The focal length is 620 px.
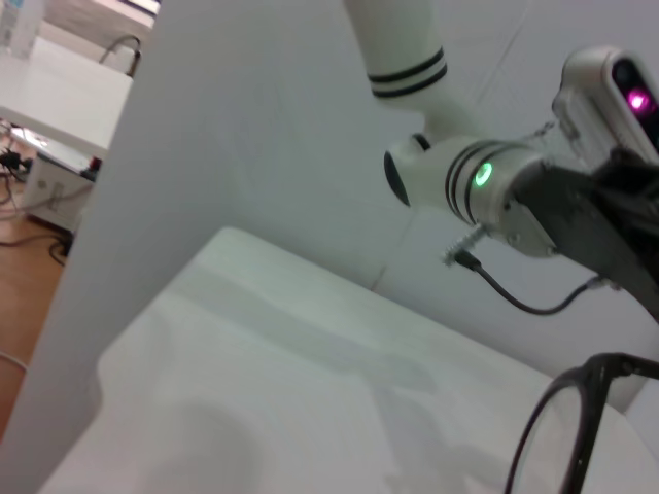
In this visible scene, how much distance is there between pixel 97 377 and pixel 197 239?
0.397 metres

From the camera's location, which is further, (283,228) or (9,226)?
(9,226)

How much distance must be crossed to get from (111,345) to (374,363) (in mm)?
276

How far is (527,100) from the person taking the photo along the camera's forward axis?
73.5 centimetres

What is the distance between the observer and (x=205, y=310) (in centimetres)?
58.4

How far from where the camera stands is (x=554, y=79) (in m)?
0.726

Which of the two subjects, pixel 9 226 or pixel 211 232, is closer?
pixel 211 232

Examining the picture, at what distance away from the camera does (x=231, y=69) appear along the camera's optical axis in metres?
0.747

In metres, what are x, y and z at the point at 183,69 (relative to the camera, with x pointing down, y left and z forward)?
(-0.216, 0.183, 0.752)

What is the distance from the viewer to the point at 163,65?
0.753 m

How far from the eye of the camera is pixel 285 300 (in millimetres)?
684

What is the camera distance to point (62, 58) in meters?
1.146

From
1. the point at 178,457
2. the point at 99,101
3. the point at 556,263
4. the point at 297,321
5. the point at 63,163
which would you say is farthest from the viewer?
the point at 63,163

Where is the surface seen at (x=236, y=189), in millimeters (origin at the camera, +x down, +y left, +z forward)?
(-76, 128, 794)

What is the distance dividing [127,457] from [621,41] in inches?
26.07

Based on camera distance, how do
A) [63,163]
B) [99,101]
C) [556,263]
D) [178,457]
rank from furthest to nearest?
[63,163]
[99,101]
[556,263]
[178,457]

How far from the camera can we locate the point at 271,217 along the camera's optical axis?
0.803 metres

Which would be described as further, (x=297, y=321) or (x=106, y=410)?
(x=297, y=321)

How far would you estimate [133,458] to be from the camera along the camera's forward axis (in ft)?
1.265

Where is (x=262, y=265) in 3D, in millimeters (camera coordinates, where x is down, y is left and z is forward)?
(18, 88, 733)

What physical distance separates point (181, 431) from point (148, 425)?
0.075 ft

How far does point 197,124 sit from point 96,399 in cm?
43.1

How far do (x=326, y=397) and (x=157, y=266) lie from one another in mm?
385
